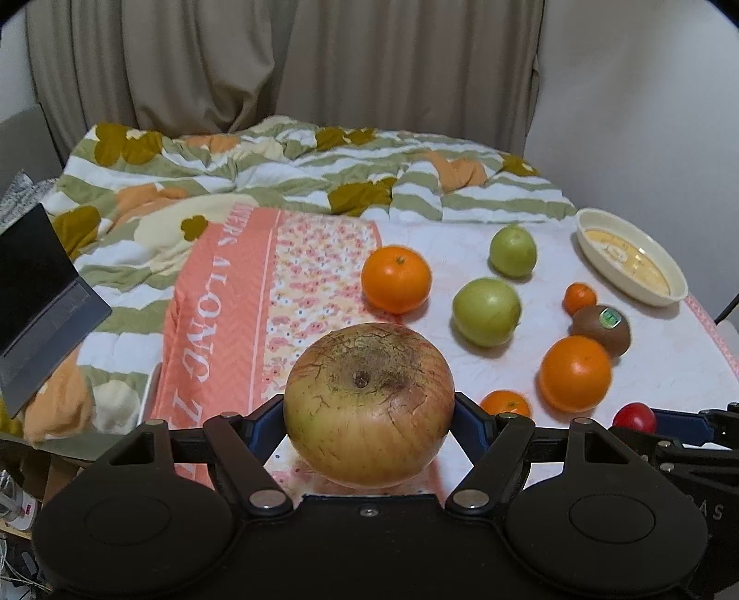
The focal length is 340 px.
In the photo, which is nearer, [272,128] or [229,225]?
[229,225]

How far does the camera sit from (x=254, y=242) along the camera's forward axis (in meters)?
0.336

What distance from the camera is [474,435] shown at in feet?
0.376

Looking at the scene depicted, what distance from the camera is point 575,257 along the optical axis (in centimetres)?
38.8

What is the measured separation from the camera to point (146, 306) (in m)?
0.519

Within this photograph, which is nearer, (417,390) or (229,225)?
(417,390)

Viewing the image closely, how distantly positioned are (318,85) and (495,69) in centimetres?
77.4

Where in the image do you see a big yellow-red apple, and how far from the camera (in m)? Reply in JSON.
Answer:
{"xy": [370, 405], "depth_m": 0.114}

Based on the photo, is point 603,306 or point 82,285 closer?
point 603,306

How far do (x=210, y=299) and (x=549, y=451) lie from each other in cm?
26.7

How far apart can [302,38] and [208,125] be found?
19.68 inches

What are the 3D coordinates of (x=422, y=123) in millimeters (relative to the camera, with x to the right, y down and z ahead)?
(232, -885, 1341)

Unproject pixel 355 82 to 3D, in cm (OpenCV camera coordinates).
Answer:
(-6.1, -98.1, 116.5)

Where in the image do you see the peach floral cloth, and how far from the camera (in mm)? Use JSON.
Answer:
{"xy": [217, 332], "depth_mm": 255}

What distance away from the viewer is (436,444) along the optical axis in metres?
0.120

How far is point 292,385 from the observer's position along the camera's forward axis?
0.127 metres

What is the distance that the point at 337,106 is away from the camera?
1.240 meters

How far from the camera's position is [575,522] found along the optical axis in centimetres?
4.8

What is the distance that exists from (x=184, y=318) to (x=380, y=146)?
3.343 feet
